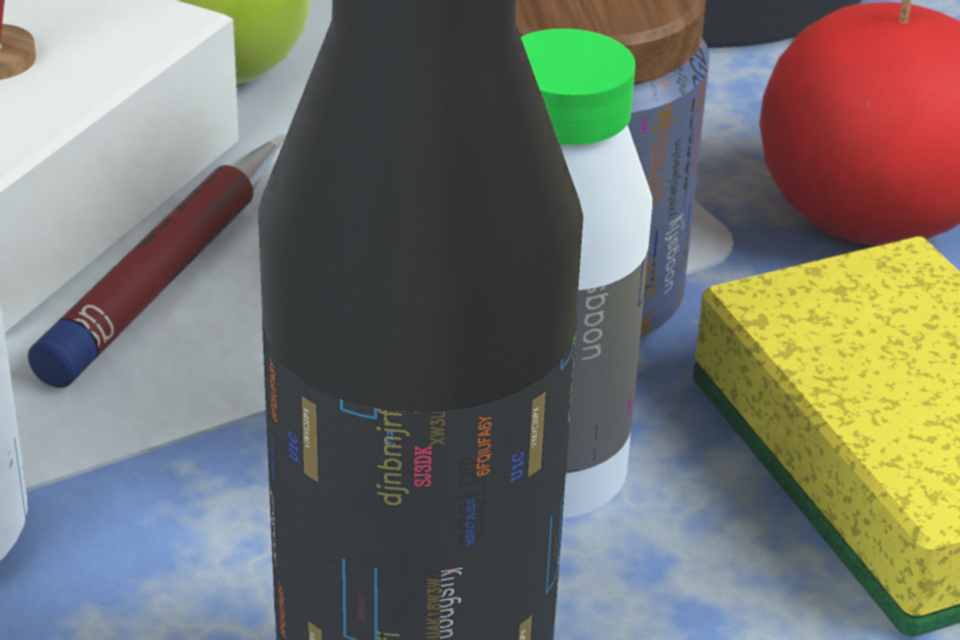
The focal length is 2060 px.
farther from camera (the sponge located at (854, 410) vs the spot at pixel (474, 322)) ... the sponge located at (854, 410)
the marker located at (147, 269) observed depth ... 57.5 cm
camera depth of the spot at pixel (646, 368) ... 56.8 cm
